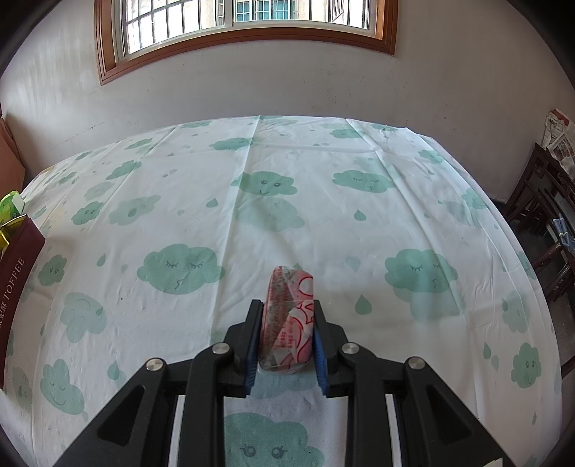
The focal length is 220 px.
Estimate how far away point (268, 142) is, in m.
0.288
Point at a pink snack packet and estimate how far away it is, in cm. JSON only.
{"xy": [286, 336], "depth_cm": 8.9}
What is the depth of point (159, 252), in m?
0.160
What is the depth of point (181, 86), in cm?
78.6
